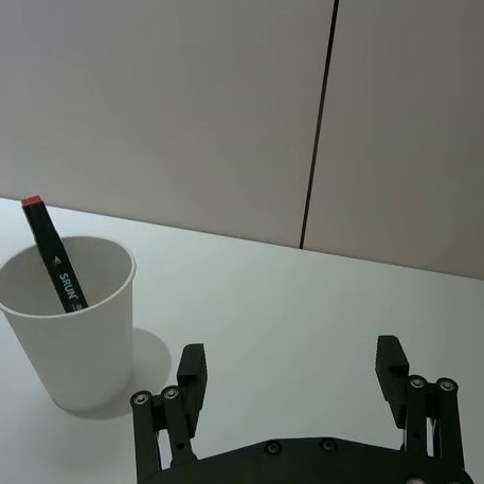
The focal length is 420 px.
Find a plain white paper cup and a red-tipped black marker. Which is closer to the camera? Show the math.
Plain white paper cup: pixel (79, 351), depth ≈ 27.0 cm
Red-tipped black marker: pixel (49, 245), depth ≈ 29.8 cm
Compare the depths: 27.0 < 29.8
Answer: plain white paper cup
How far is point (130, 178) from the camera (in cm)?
51.6
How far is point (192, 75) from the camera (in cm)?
43.7
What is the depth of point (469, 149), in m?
0.433
